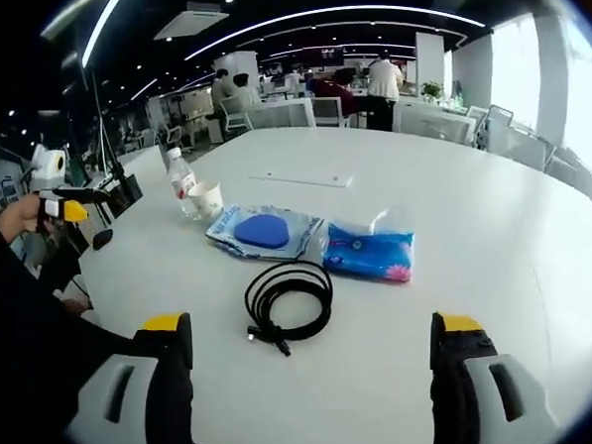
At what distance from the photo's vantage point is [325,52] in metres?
2.502

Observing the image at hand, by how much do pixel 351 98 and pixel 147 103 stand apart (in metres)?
5.388

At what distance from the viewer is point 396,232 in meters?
0.284

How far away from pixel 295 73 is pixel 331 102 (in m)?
1.776

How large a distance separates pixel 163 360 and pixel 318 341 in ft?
0.719

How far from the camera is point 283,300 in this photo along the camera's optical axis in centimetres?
29.1

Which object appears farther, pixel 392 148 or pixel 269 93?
pixel 269 93

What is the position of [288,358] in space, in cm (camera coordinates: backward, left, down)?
(-22.2, 1.2, 16.9)

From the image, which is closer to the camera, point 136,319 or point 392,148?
point 136,319

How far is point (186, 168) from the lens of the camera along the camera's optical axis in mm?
426

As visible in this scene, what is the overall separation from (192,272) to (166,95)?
6.309 m

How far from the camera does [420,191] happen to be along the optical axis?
46.1 cm

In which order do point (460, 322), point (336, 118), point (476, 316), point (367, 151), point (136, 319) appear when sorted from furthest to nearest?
1. point (336, 118)
2. point (367, 151)
3. point (136, 319)
4. point (476, 316)
5. point (460, 322)

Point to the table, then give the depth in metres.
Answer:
[487, 219], 0.345 metres

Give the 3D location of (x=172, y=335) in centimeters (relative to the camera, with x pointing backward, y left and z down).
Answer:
(-7.4, 5.7, 5.1)

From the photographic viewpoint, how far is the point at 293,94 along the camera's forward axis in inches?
131.66

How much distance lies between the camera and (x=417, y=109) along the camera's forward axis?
2.596 ft

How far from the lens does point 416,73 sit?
3680 mm
